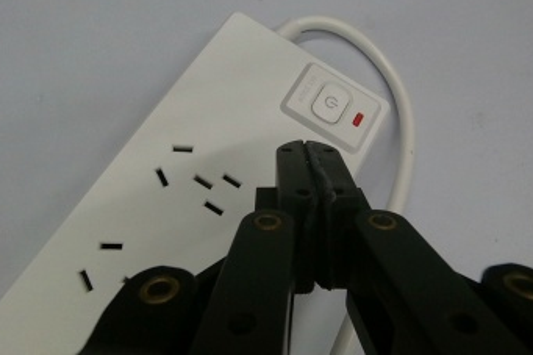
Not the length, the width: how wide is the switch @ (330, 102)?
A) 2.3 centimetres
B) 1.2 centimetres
B)
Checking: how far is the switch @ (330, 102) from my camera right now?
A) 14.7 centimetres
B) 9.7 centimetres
A)
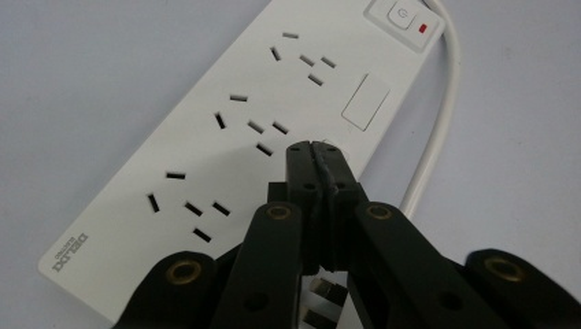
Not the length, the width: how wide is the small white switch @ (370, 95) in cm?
1.4 centimetres.
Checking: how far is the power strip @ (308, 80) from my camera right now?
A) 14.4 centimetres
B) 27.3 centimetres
A)
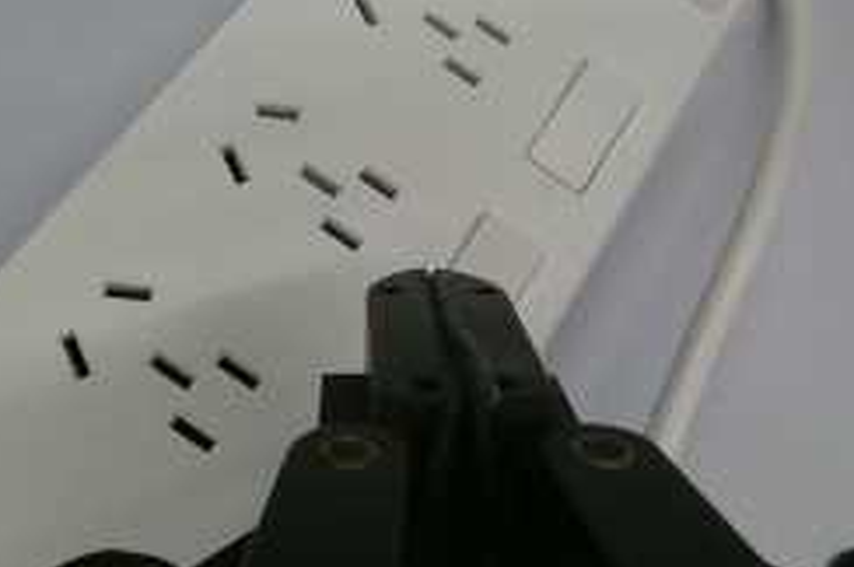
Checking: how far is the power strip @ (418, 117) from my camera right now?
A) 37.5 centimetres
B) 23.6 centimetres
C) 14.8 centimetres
C)
